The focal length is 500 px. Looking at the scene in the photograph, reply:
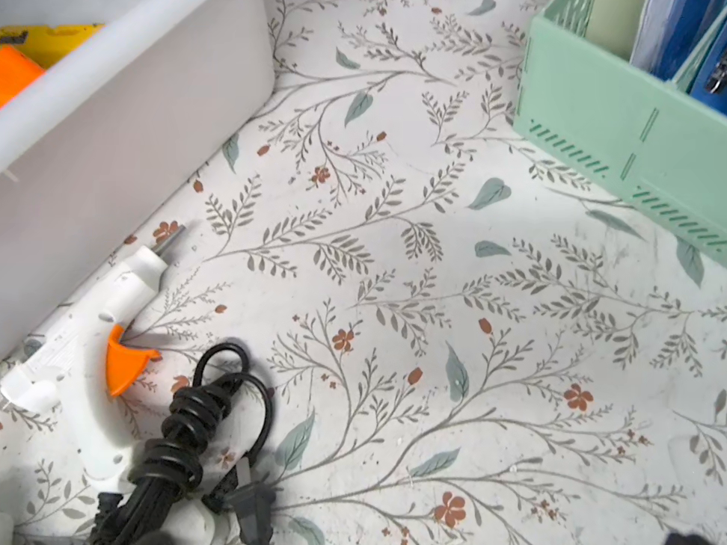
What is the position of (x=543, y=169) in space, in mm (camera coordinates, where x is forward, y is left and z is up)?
(334, -125, 67)

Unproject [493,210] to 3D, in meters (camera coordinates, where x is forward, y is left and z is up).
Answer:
(0.327, -0.088, 0.039)

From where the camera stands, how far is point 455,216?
330 mm

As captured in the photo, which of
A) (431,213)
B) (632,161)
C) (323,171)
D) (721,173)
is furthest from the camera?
(323,171)

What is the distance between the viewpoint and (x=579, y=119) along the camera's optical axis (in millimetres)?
294

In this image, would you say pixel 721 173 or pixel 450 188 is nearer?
pixel 721 173

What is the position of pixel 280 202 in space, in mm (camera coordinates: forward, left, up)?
(356, 54, 45)

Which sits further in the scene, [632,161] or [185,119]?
[185,119]

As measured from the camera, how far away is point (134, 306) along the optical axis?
327 mm

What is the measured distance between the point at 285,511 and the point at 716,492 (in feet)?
0.74

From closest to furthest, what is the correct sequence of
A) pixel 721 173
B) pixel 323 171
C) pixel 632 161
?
pixel 721 173, pixel 632 161, pixel 323 171

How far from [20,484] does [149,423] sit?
7.2 cm

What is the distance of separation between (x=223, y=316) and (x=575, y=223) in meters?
0.23

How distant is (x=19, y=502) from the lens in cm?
30.2

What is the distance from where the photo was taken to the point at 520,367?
28.3 centimetres

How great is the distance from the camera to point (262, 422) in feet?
0.97

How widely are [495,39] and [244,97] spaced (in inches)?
7.71

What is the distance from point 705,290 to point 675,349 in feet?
0.14

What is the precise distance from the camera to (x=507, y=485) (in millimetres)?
259

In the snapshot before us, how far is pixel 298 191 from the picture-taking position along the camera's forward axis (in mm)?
358

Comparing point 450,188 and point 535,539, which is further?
point 450,188

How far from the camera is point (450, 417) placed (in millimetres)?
279

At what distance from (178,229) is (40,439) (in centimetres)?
13.6
